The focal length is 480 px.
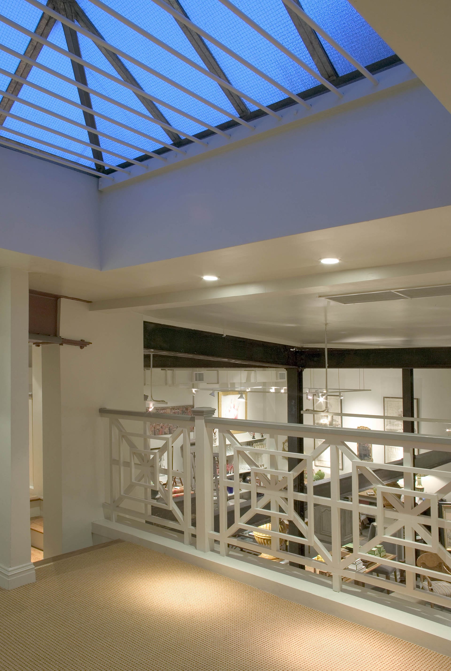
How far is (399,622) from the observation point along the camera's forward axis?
2.34m

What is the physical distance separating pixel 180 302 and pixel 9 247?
1.49m

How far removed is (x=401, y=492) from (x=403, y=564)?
0.34 metres

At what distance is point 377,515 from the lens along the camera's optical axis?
2.46m

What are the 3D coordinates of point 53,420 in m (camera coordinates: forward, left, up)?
(3.95, 1.41, -0.69)

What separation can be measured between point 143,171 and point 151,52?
0.65 m

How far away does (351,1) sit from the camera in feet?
2.84

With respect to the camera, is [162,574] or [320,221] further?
[162,574]

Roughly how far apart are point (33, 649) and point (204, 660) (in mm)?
839

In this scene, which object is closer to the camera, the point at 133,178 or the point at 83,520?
the point at 133,178

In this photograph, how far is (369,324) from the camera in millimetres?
5633

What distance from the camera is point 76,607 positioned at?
274cm

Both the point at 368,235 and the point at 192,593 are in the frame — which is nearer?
the point at 368,235

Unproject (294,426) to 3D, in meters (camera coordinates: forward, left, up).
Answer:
(2.92, -0.42, -0.55)

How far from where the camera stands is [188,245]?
2580 mm

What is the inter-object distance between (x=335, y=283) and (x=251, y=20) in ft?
6.04

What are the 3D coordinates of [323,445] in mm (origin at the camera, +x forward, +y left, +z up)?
(2863, -578, -650)

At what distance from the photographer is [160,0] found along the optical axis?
1448mm

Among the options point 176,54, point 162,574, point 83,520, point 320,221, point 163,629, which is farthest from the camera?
point 83,520

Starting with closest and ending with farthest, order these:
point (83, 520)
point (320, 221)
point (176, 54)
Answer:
point (176, 54)
point (320, 221)
point (83, 520)

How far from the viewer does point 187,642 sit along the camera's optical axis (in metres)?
2.35

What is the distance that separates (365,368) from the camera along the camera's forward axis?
8.41 m

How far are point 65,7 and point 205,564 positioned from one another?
127 inches
